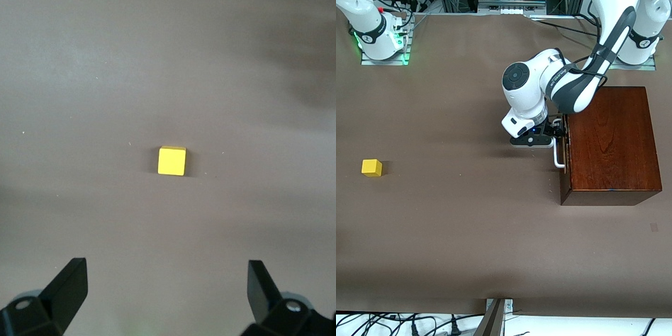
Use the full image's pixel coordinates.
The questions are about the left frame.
Q1. In the approach direction, what's the distance between the fingertips and the cube at x=171, y=160?
A: 25.7 cm
B: 36.3 cm
A1. B

Q2. How big a vertical shift, in the gripper frame, aims the gripper at the cube at x=171, y=160?
A: up: 3.0 cm
B: down: 3.0 cm
A2. A

